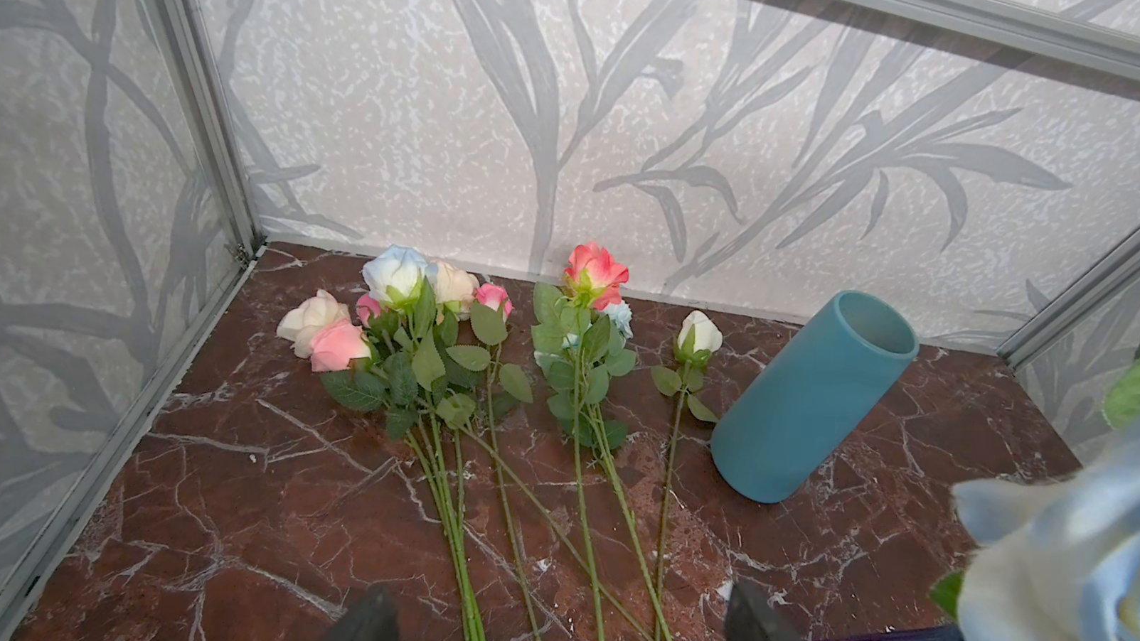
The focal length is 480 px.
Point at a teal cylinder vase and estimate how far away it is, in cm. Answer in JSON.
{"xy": [809, 395], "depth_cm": 41.3}
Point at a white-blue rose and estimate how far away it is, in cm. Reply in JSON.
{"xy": [1121, 580], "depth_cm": 8.8}
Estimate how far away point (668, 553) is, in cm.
45.9
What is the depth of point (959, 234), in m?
0.671
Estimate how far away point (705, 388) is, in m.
0.606
